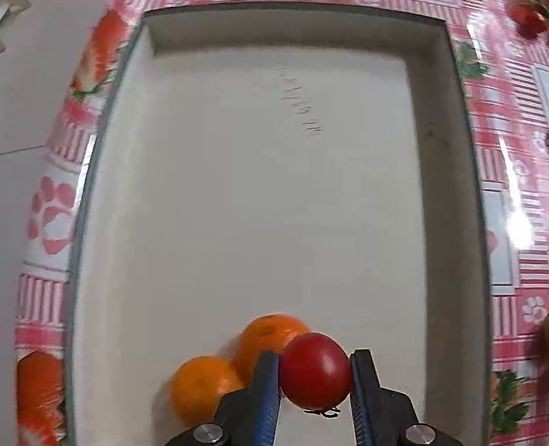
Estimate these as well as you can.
Report the point-to-point distance between the white tray @ 464,149 and the red tomato @ 315,378. Use cm. A rough figure will do. 16
Check whether the distance from the camera to the surface at 83,119 is below 13 cm. No
Depth reading at the red tomato @ 315,378 (cm)? A rough figure will do. 11
Has the white tray @ 464,149 got more than 33 cm of space between it and the camera? No
